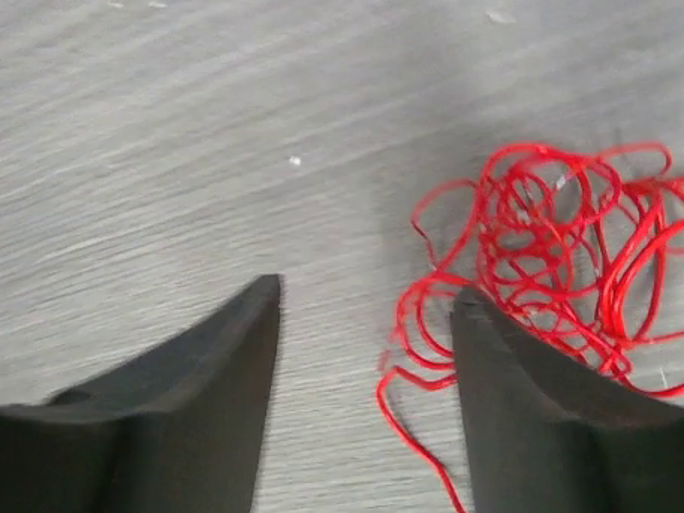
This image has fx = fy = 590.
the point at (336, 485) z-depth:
25.8 cm.
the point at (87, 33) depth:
26.0 cm.
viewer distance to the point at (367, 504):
25.4 cm.
